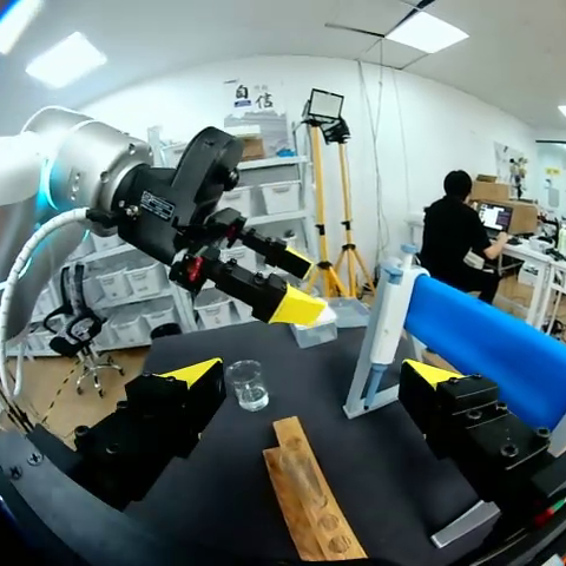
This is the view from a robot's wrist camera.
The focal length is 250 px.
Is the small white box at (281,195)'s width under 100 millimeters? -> No.
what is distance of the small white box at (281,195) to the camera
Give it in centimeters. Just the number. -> 175.1
